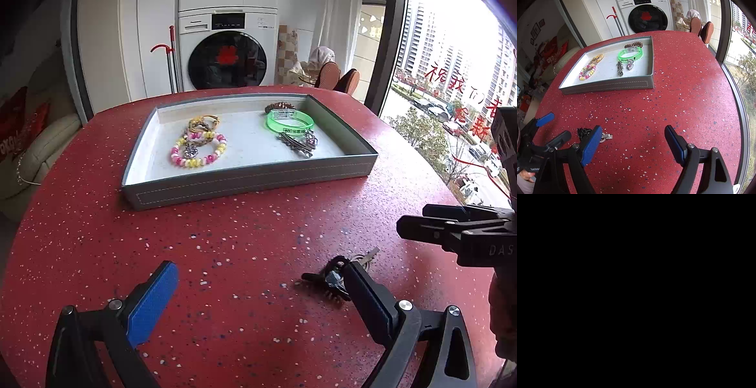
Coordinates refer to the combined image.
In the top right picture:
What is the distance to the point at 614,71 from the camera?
0.241 meters

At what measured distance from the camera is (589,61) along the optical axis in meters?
0.338

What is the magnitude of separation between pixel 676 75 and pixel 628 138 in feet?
0.530

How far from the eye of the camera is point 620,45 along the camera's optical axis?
312 millimetres

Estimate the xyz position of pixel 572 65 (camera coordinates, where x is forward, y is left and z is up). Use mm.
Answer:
(401, 337, 176)

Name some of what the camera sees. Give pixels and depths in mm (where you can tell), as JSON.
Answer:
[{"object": "silver hair clip", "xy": [619, 68], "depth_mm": 228}, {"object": "green bangle", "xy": [630, 54]}, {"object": "grey tray", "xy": [608, 87], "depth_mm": 196}, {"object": "red speckled table", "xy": [681, 89], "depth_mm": 169}, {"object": "pink-yellow bead bracelet", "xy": [587, 73]}]

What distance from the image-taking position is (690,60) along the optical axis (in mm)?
211

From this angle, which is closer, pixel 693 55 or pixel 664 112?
pixel 664 112

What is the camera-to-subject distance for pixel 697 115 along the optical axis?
0.133 meters

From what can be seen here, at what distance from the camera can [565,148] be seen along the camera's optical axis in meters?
0.148

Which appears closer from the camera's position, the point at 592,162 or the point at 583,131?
the point at 592,162

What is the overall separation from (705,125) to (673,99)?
0.247ft

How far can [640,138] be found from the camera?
0.137 metres

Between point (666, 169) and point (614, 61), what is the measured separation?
300 millimetres

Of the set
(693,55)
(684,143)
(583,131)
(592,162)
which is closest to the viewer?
(684,143)

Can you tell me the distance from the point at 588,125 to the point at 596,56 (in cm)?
27.3

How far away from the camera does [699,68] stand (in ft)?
0.619

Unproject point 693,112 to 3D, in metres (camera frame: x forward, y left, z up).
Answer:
(0.139, -0.098, -0.025)
